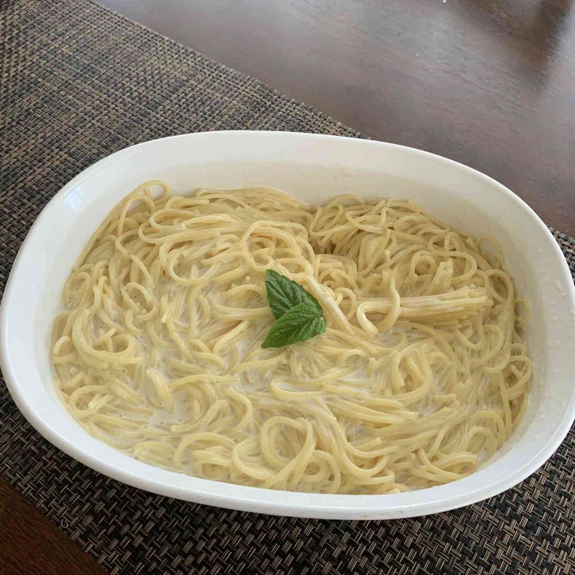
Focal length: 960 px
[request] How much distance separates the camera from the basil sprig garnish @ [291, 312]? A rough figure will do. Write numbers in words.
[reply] forty-three centimetres
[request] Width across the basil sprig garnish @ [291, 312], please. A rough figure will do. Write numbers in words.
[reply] three centimetres
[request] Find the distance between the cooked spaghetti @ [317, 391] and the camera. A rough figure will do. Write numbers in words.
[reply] forty-three centimetres
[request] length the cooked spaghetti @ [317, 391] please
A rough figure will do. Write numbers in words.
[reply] twenty-two centimetres
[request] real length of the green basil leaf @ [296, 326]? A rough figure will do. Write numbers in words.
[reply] three centimetres
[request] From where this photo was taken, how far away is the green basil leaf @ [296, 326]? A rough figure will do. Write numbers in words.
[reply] forty-three centimetres
